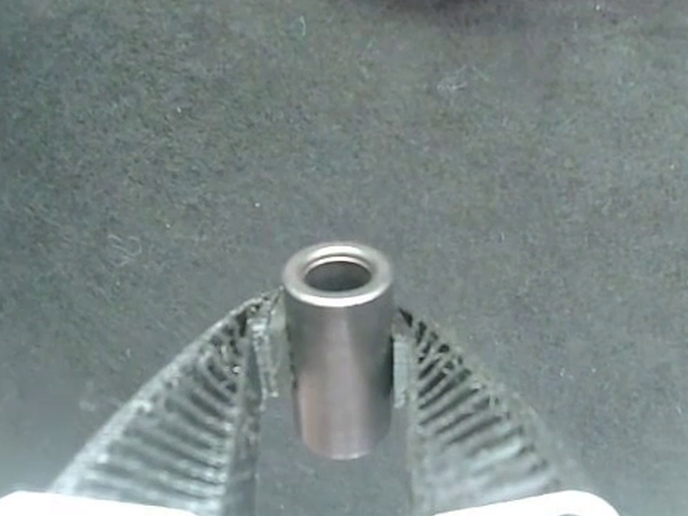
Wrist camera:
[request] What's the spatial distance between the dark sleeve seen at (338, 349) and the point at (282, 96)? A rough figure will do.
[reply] 11 cm.
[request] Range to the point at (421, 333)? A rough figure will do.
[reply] 12 cm.
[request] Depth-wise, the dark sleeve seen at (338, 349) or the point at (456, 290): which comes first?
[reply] The dark sleeve seen at (338, 349).
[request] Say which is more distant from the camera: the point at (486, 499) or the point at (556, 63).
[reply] The point at (556, 63).
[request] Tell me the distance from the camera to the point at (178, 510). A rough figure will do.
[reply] 8 cm.
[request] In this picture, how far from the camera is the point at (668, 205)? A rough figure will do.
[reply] 19 cm.
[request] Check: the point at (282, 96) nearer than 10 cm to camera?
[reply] No.
